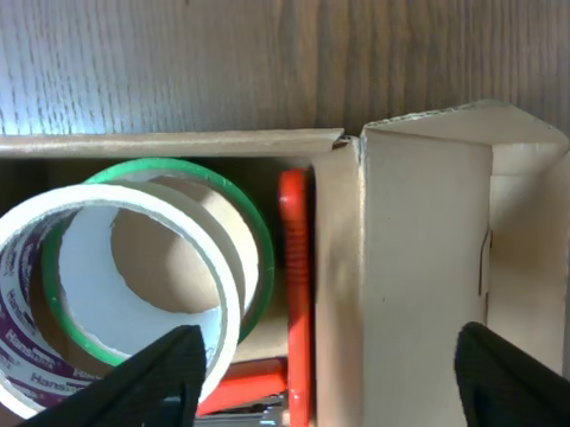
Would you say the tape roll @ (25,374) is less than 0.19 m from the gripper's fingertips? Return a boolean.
true
